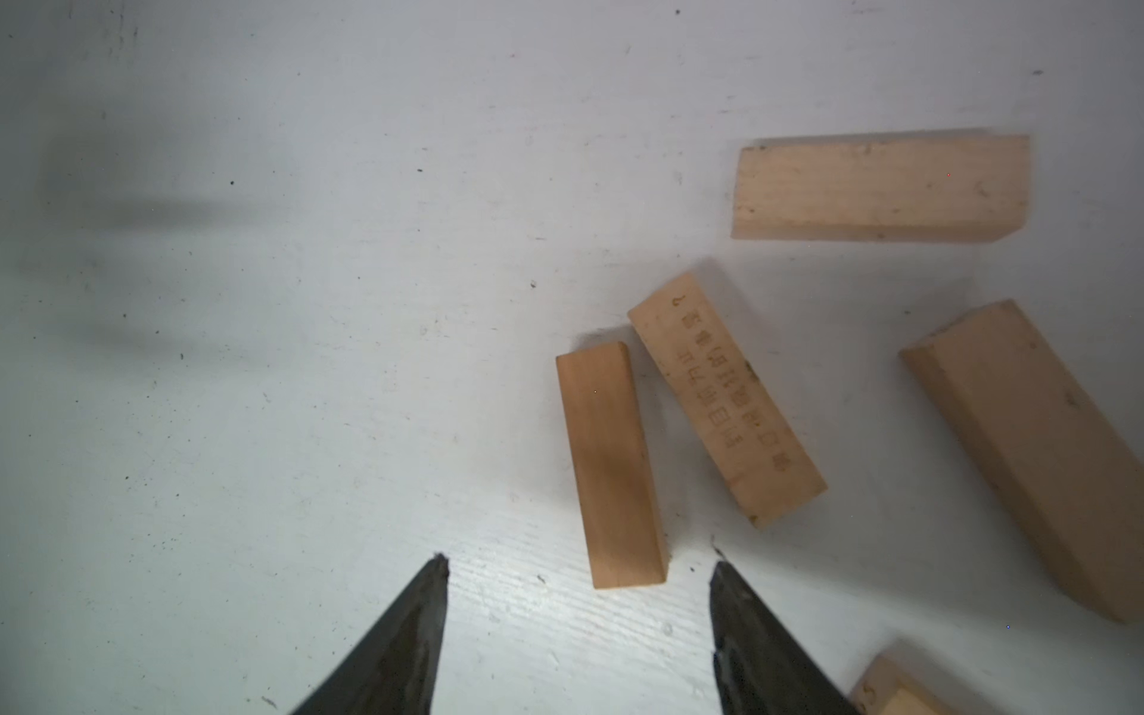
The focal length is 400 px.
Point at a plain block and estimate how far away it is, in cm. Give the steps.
Position in the image: (609, 465)
Edge pixels: (574, 473), (650, 460)
Size in the image = √((650 − 574)² + (473 − 460)²) = 77 px
Real size ≈ 2.5 cm
Depth = focal length × real size ÷ size in the image = 400 × 2.5 ÷ 77 = 13.0 cm
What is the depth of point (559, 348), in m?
0.154
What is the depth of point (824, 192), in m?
0.123
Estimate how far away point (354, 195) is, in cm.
19.1
